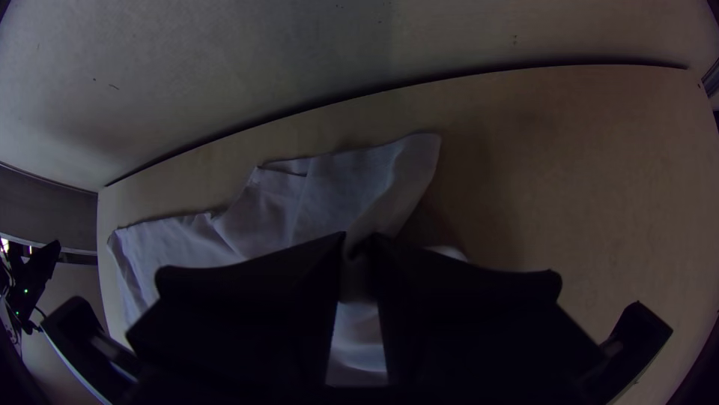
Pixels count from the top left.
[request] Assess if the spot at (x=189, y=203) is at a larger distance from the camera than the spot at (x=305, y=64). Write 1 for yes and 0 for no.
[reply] 1
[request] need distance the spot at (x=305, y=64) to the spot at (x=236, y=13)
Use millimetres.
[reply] 66
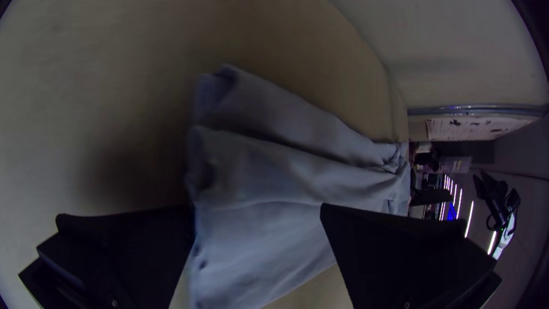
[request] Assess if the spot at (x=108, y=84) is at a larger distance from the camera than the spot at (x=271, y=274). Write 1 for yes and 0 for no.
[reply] 0
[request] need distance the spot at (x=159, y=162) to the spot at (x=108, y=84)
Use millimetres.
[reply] 55
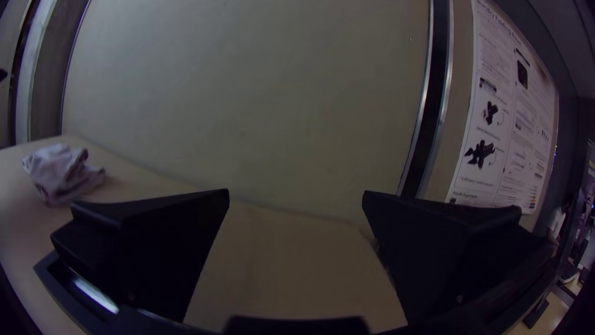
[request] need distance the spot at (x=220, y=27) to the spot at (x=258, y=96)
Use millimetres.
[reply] 249
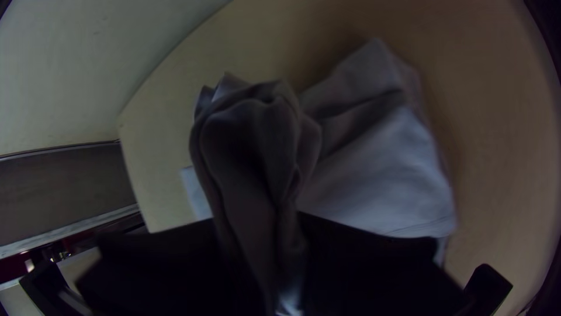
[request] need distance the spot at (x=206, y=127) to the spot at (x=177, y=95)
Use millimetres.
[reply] 250
